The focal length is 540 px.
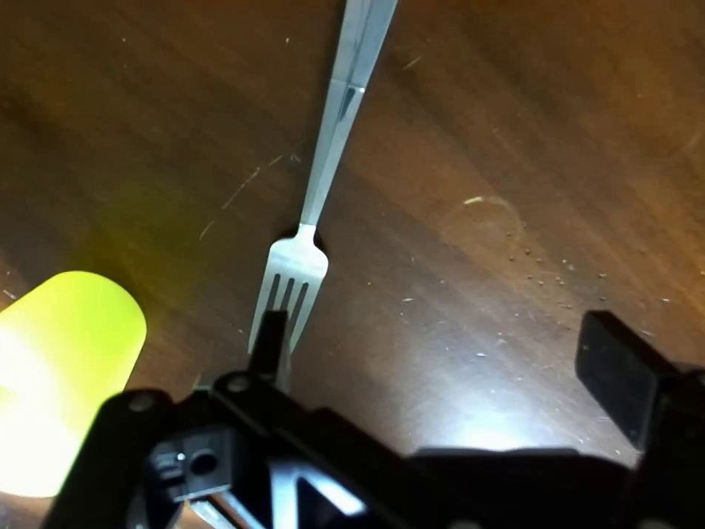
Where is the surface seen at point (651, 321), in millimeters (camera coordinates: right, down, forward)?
(136, 26, 250)

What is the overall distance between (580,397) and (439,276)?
0.104 meters

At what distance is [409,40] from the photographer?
0.196 metres

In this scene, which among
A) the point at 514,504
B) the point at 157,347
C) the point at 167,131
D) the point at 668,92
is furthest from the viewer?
the point at 157,347

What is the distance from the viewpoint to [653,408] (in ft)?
0.418

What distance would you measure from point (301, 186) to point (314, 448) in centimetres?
15.9

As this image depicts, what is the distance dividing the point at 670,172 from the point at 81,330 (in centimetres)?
25.3

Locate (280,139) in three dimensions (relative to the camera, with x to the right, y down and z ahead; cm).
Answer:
(-3.0, -5.1, 22.1)

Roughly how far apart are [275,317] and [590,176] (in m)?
0.143

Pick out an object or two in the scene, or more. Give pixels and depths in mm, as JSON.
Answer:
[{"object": "silver metal fork", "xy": [323, 170], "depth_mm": 225}]

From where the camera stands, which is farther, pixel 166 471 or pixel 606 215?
pixel 606 215

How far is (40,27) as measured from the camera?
207 millimetres

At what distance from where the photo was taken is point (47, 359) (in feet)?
0.711

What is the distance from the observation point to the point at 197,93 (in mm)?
215

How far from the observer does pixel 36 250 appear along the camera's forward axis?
0.875 feet

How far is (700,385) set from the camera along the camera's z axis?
11.6cm

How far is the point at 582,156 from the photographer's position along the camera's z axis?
21.2 cm

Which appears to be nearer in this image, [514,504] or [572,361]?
[514,504]
